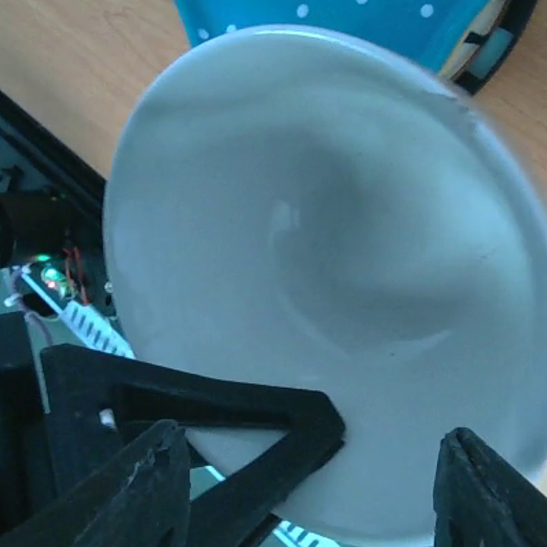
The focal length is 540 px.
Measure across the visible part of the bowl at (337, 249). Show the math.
Physical size ≈ 11.1 cm
Opposite edges: (162, 74), (522, 473)
Size in the image = √((522 - 162)² + (473 - 74)²) = 537 px
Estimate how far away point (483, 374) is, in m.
0.136
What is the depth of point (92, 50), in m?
0.444
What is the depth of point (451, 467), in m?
0.086
